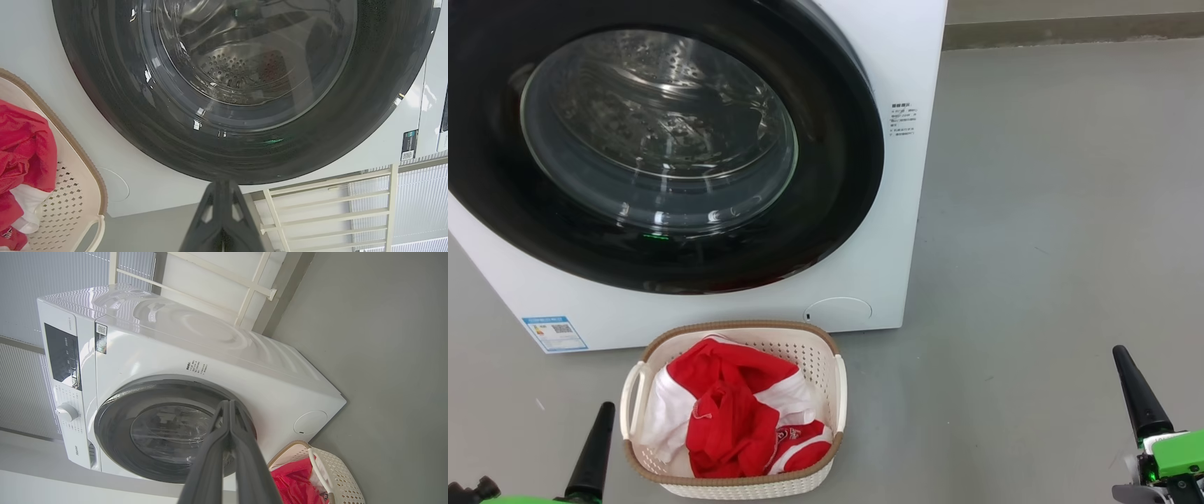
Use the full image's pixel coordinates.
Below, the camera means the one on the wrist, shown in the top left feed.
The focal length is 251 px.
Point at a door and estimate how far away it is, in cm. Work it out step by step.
Pixel: (106, 93)
Endpoints: (76, 74), (416, 74)
Apparent size = 416 - 76 = 340 px
Actual size ≈ 47.0 cm
Distance = focal length × actual size / apparent size = 251 × 47.0 / 340 = 34.7 cm
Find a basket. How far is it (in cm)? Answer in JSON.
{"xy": [91, 206], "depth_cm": 43.6}
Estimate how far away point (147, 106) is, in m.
0.394
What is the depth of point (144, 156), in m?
0.491
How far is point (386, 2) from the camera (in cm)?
28.8
